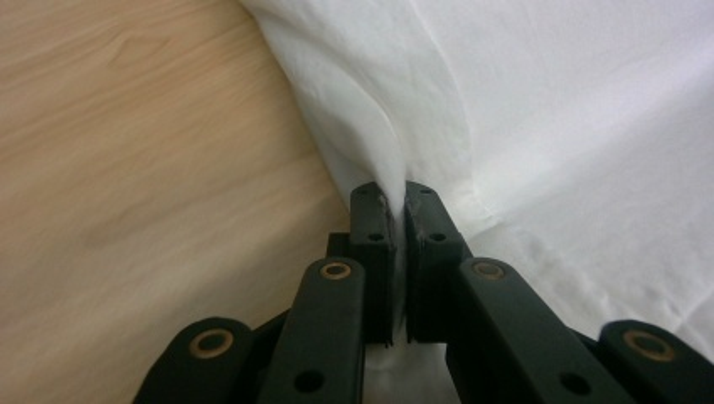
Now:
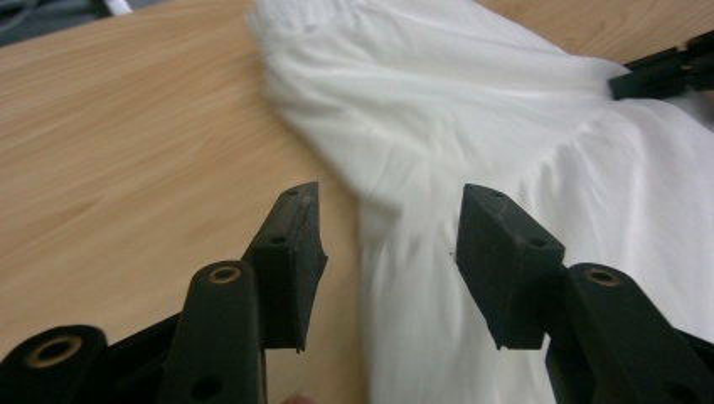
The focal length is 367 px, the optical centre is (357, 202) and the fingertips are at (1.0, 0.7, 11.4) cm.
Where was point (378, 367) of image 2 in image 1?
out of view
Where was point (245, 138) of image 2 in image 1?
[191, 48]
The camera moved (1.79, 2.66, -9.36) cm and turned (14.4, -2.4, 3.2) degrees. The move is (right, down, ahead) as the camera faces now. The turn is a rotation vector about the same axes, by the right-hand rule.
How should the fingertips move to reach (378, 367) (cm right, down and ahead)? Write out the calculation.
Same point in image 1: out of view, so can't triangulate
Depth by eye ≈ 16.3 cm
Right of the camera = (x − centre x) × depth ÷ focal length = (378 − 357) × 16.3 ÷ 367 = 0.9 cm
Down from the camera = (y − centre y) × depth ÷ focal length = (367 − 202) × 16.3 ÷ 367 = 7.3 cm
Offset = (right, down, depth) − fingertips = (0.9, 7.3, 16.3) − (1.0, 0.7, 11.4) = (-0.1, 6.6, 4.9) cm
Would closing now pinch that exact spot? no
